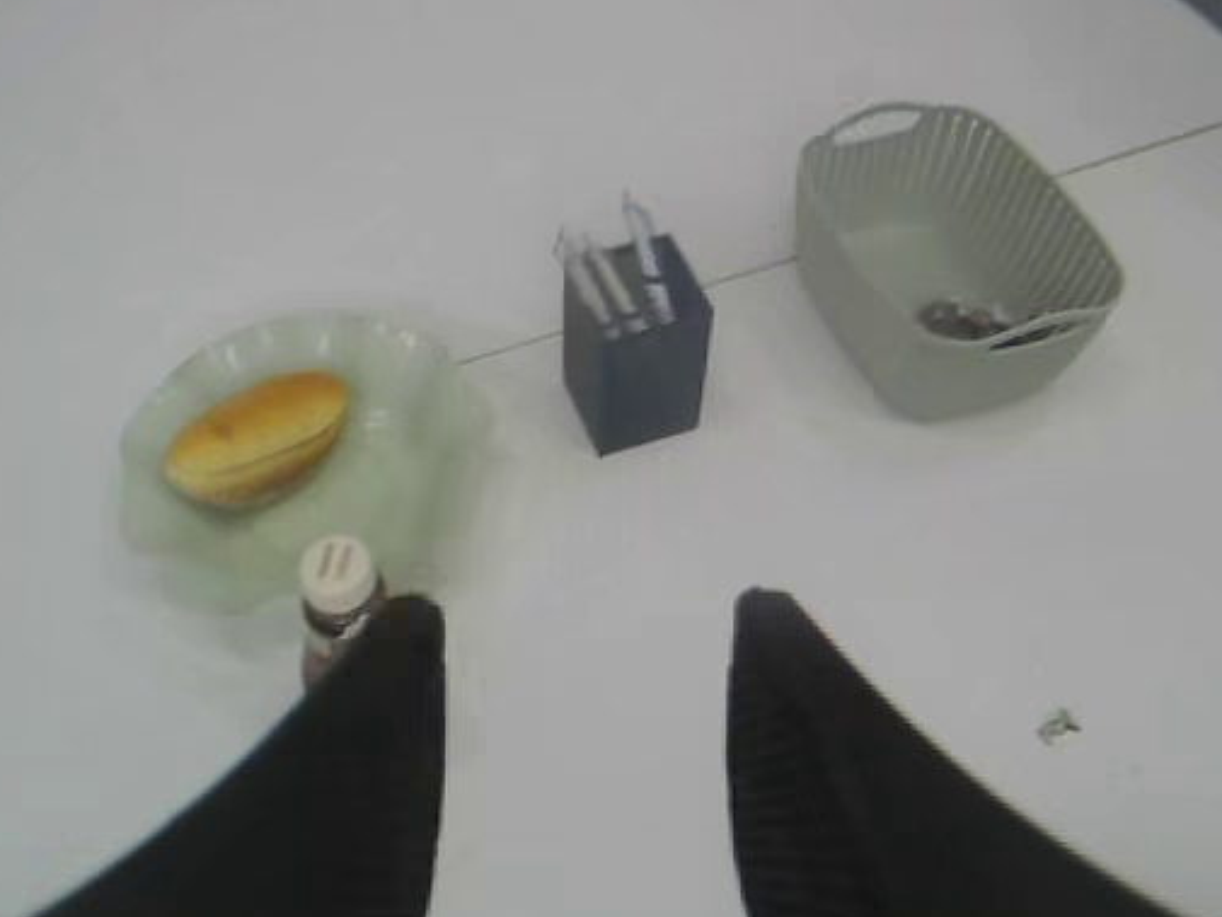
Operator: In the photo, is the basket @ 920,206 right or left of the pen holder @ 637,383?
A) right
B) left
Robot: A
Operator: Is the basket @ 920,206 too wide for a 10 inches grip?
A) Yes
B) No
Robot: B
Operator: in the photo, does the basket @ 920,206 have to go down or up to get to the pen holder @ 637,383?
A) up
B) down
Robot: B
